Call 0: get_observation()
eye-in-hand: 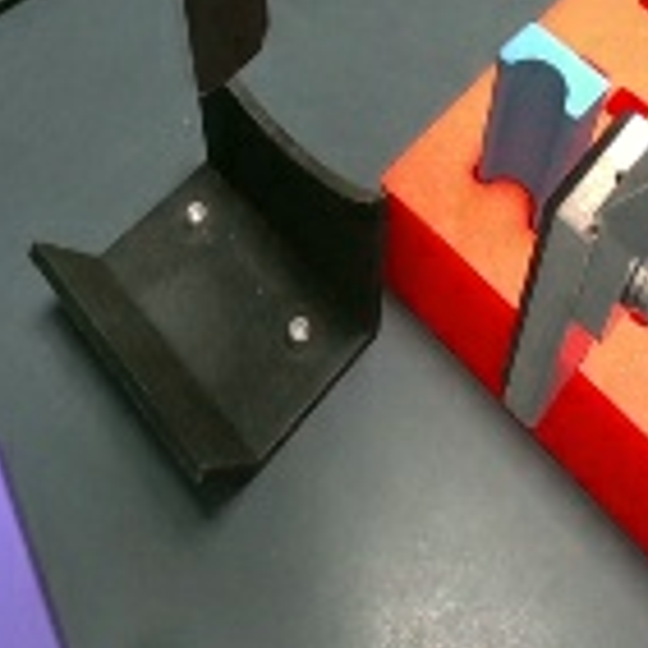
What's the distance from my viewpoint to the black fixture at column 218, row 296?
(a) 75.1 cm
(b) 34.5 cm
(b) 34.5 cm
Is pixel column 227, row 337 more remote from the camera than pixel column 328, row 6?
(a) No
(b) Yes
(a) No
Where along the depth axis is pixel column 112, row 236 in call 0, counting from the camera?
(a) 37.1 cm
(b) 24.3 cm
(a) 37.1 cm
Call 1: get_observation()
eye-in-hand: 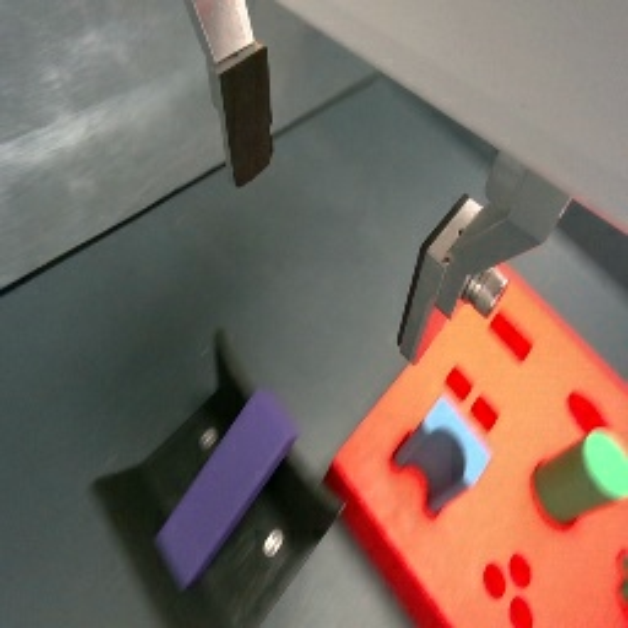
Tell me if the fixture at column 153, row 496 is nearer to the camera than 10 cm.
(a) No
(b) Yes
(a) No
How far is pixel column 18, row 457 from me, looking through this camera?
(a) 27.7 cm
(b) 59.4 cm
(a) 27.7 cm
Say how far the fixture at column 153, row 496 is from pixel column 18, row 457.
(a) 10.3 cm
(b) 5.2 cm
(a) 10.3 cm
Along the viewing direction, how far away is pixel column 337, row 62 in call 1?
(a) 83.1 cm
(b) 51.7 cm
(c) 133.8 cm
(b) 51.7 cm
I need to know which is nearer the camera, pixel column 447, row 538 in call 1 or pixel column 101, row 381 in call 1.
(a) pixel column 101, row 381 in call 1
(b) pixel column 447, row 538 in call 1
(b) pixel column 447, row 538 in call 1
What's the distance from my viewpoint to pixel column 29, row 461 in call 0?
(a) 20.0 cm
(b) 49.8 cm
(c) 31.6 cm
(c) 31.6 cm
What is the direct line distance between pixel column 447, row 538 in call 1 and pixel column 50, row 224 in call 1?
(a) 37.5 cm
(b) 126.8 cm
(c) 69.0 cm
(a) 37.5 cm
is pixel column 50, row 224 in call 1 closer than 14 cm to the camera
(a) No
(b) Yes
(a) No
